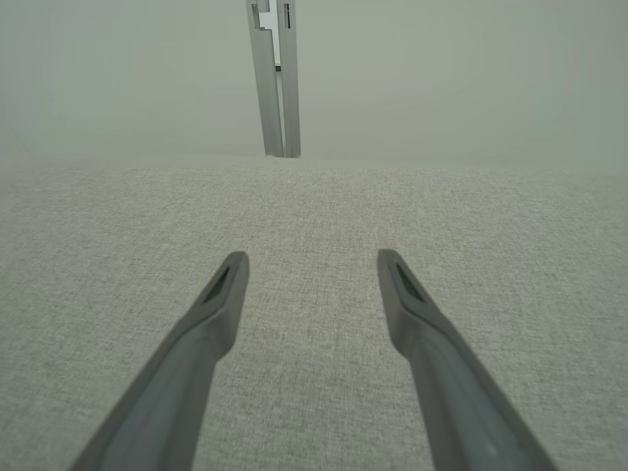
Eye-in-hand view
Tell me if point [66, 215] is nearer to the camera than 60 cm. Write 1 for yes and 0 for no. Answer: 1
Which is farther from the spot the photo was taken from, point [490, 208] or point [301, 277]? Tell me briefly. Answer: Point [490, 208] is deeper.
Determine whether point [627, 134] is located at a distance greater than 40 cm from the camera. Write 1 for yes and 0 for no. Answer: 1
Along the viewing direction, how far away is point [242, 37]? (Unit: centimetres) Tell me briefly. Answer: 54.6 cm from the camera.
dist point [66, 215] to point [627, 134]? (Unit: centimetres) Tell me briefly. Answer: Estimated: 79.9 cm.
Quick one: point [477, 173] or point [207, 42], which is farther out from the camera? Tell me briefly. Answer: That would be point [207, 42].
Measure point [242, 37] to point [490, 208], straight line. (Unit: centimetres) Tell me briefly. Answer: Somewhere around 50.4 cm.
